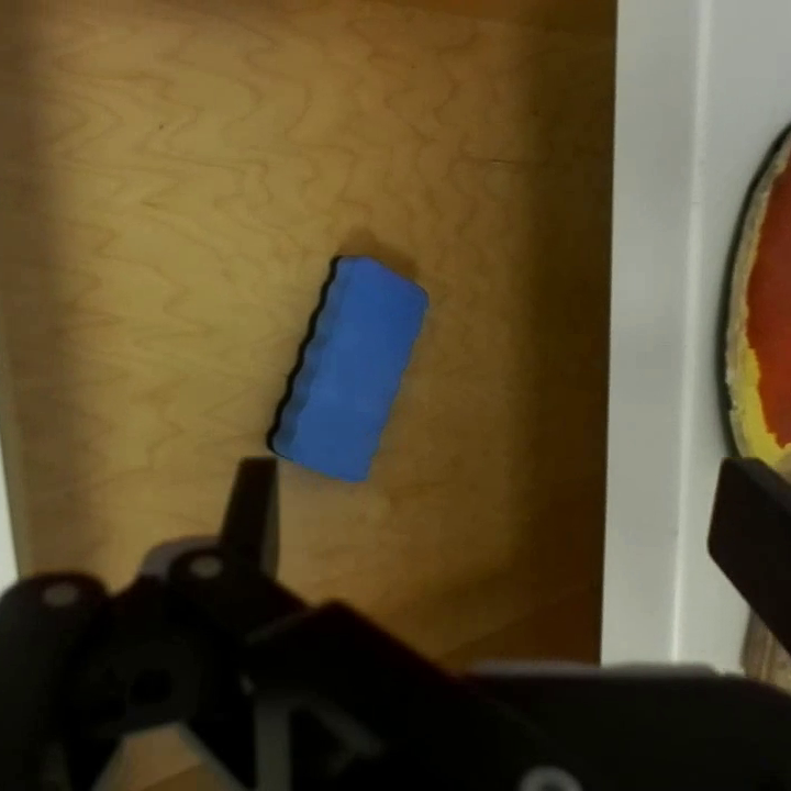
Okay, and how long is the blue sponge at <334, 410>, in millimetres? 106 mm
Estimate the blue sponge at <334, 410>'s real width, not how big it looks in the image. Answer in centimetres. 5 cm
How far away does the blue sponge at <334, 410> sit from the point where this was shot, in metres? 0.40 m
